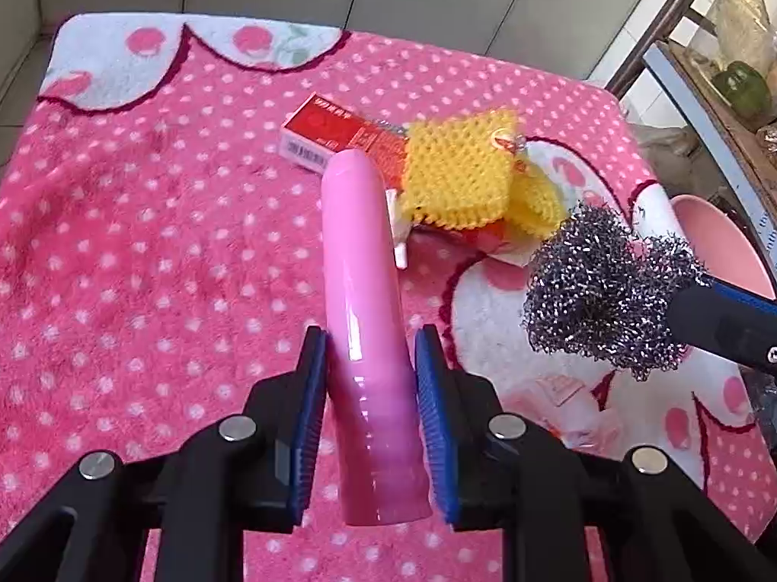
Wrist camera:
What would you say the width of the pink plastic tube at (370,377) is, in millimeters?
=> 20 millimeters
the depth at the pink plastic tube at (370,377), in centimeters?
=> 11.2 centimeters
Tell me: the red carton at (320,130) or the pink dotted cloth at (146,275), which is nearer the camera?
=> the pink dotted cloth
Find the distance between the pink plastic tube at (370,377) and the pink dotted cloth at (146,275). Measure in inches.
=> 5.9 inches
